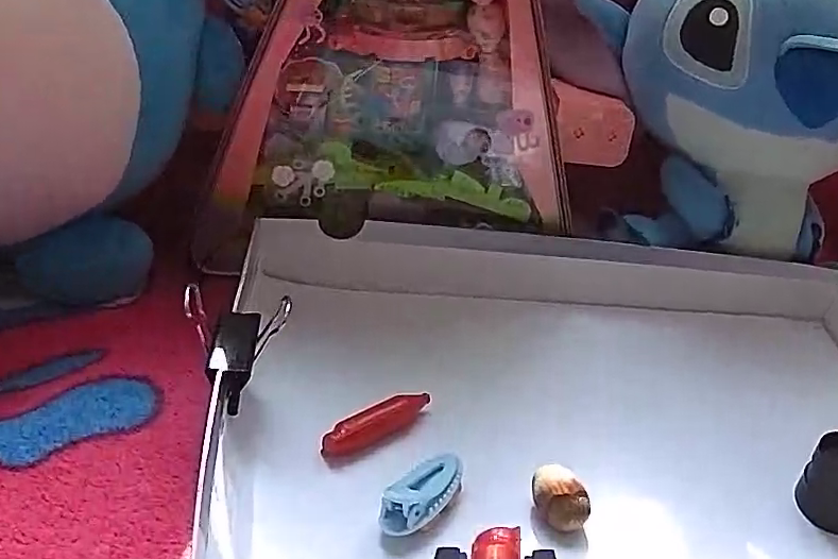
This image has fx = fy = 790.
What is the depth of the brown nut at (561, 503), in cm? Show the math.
Physical size ~ 2.5 cm
Endpoints: (557, 465), (565, 538)
Apparent size = sqrt((565 - 557)**2 + (538 - 465)**2) = 73 px
Distance from the camera = focal length * physical size / apparent size = 790 * 2.5 / 73 = 27.1 cm
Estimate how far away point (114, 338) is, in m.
0.298
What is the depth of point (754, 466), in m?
0.309
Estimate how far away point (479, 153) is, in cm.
34.2
